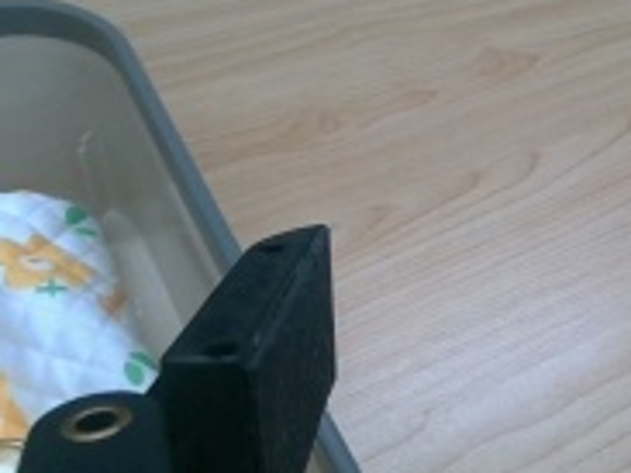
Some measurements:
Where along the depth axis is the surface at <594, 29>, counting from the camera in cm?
40.8

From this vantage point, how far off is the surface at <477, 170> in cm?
33.6

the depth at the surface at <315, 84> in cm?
37.2

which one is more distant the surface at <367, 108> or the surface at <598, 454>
surface at <367, 108>

